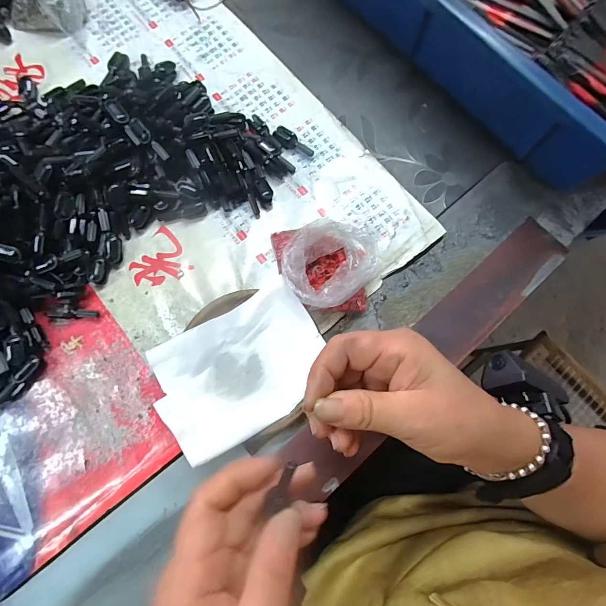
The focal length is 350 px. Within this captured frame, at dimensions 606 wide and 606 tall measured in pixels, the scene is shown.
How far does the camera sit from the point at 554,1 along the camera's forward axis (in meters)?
0.351

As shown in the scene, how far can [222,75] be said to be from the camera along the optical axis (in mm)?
361

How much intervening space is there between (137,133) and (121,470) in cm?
27.7

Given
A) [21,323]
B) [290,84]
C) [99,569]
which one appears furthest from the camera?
[290,84]

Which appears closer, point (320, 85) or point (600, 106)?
point (600, 106)

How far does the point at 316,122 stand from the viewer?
0.347 meters

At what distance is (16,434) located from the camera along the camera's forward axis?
0.276m

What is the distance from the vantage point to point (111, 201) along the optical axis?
0.301 metres

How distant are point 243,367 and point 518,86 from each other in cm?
31.8

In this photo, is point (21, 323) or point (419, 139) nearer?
point (21, 323)

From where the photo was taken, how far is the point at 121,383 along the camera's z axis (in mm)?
287

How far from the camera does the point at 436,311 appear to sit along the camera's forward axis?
303 mm

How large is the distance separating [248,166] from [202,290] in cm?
12.1

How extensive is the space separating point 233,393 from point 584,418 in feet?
2.192

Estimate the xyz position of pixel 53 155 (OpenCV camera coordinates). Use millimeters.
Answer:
(-208, -123, 294)

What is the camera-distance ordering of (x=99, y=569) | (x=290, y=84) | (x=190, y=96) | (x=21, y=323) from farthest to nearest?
1. (x=290, y=84)
2. (x=190, y=96)
3. (x=21, y=323)
4. (x=99, y=569)

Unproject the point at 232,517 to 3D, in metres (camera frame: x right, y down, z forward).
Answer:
(-0.037, 0.114, 0.187)

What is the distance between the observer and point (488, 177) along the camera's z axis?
1.103ft

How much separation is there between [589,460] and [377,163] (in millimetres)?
293

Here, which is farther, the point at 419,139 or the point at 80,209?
the point at 419,139

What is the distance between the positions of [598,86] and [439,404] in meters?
0.296

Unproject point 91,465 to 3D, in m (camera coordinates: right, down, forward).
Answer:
(-0.162, 0.125, 0.272)

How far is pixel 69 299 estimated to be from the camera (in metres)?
0.297
